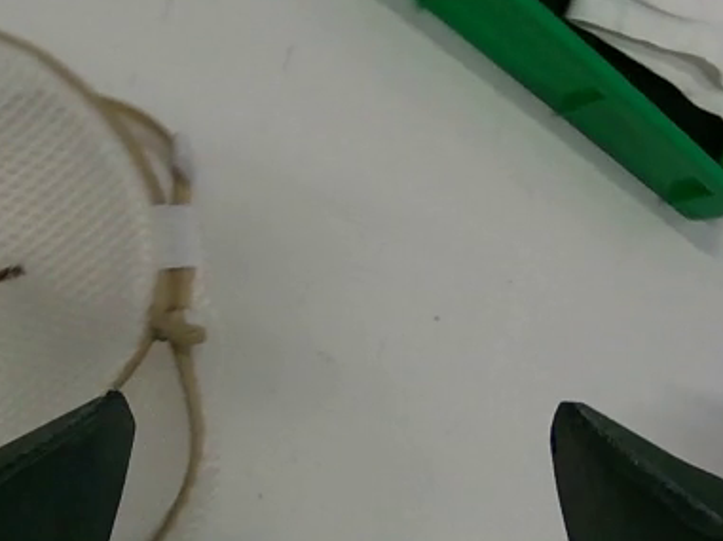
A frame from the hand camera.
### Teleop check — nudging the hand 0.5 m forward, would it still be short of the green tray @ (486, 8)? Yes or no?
No

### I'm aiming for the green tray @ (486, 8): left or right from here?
Right

